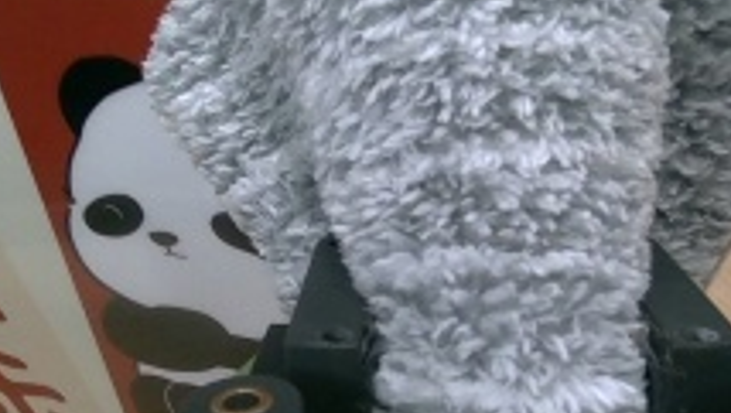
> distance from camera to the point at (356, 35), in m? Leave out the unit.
0.083
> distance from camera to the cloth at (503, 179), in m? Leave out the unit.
0.078
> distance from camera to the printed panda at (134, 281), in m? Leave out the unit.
0.201
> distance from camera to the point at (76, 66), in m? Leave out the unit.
0.160
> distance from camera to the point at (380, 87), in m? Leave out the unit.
0.082
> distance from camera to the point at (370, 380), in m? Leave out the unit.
0.080
